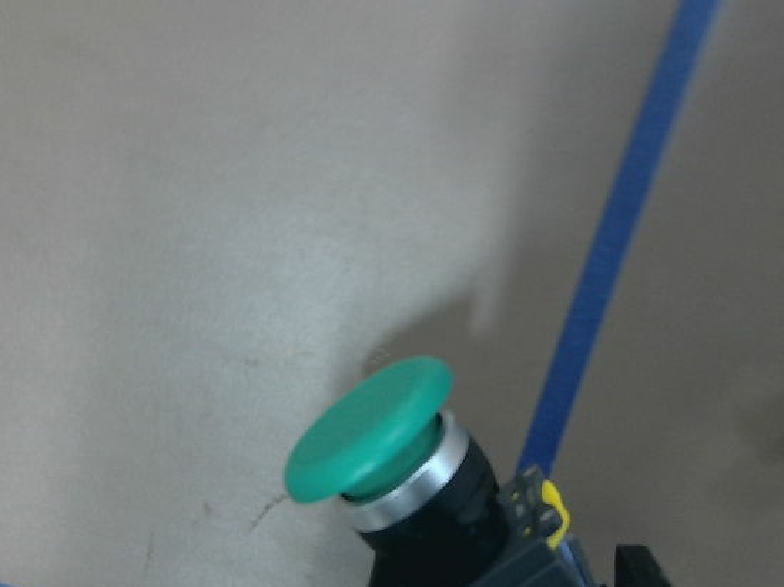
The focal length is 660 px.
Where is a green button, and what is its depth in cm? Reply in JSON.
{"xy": [378, 433], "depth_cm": 12.6}
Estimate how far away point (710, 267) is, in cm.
18.1
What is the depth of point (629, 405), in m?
0.187
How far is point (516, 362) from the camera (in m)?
0.184
